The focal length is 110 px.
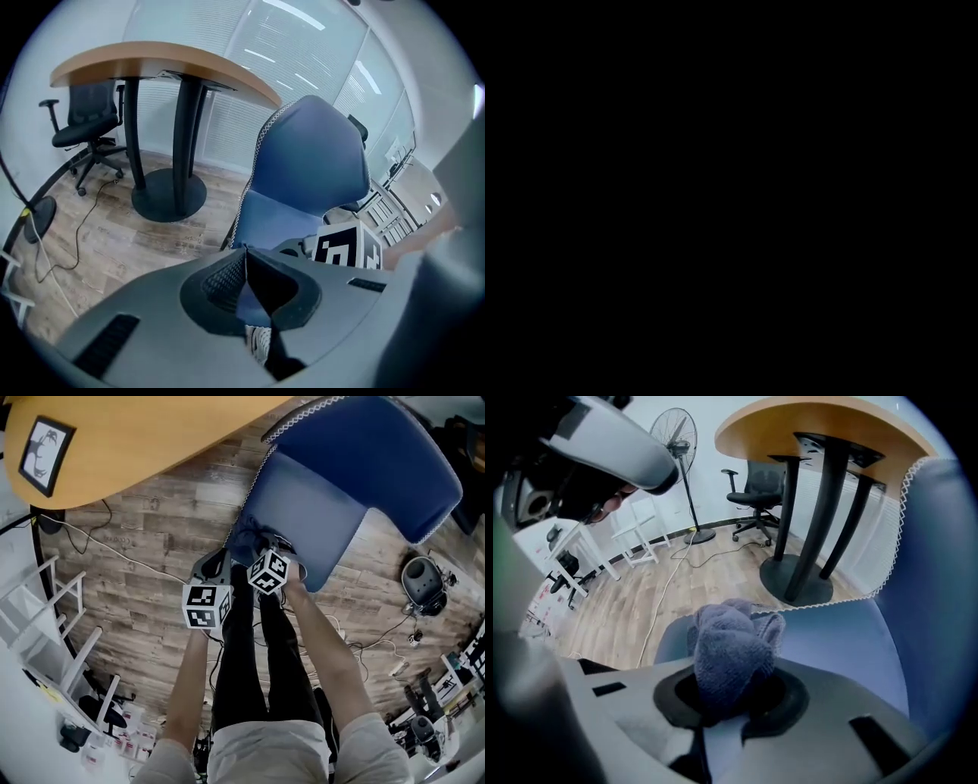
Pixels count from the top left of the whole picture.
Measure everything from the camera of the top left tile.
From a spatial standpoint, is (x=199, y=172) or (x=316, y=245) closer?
(x=316, y=245)

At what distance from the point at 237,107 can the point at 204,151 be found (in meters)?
0.536

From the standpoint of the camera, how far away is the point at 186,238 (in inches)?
23.40

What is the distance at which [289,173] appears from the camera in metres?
0.345

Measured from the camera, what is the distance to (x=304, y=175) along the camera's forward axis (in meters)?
0.342

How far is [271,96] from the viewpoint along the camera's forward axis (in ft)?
0.718

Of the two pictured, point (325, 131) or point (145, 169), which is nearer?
point (325, 131)

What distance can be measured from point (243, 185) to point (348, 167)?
90.7cm

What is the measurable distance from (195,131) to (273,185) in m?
0.675

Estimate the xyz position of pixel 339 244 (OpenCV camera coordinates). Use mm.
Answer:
(96, 51, 90)

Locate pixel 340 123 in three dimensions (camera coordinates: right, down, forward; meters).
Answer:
(0.316, -0.227, 0.272)

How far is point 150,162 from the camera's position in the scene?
912 mm

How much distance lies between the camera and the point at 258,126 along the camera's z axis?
0.988 meters

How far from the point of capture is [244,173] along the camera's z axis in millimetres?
1302

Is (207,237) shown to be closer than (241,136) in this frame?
Yes

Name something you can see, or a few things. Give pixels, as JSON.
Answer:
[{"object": "black office chair", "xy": [83, 122]}]

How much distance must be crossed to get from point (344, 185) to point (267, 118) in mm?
912

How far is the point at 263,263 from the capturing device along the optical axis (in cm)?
7.9
